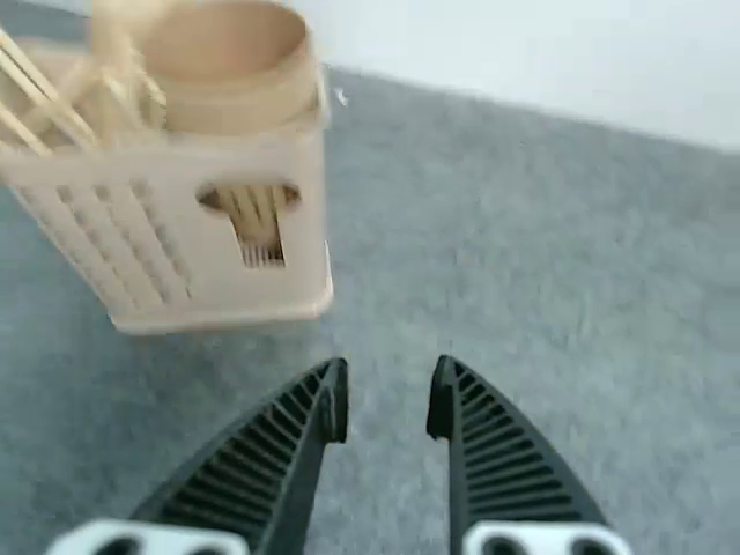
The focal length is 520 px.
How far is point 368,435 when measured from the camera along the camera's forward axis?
0.988ft

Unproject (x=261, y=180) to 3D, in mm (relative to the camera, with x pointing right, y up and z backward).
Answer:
(-56, 45, -244)

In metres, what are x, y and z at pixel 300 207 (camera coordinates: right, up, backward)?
(-0.042, 0.036, -0.265)

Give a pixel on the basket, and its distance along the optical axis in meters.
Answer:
[150,254], 0.280 meters

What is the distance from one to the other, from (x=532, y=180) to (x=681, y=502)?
0.259 metres

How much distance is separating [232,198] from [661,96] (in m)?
0.384

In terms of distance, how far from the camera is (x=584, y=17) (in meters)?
0.419

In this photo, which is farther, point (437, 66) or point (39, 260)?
point (437, 66)

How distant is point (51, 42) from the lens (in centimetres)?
54.1

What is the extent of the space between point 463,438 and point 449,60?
0.446 meters

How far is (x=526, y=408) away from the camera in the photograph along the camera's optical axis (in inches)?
12.41

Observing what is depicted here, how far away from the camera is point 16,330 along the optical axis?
341 mm

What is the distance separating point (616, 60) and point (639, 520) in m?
0.353

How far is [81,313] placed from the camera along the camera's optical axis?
351mm

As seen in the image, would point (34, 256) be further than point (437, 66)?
No

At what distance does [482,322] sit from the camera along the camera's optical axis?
1.156 ft

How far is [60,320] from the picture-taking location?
0.347 metres

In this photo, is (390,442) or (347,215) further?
(347,215)
